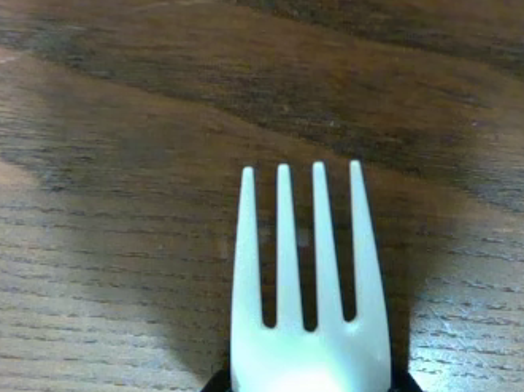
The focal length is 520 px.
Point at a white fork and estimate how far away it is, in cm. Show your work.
Location: (312, 376)
Opposite edges: (232, 330), (388, 330)
Span in pixels = 388 - 232 = 156 px
Physical span ≈ 2.6 cm
Distance from the camera = focal length × physical span / span in pixels = 520 × 2.6 / 156 = 8.7 cm
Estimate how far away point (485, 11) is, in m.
0.068
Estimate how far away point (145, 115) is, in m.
0.074
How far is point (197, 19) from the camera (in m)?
0.068
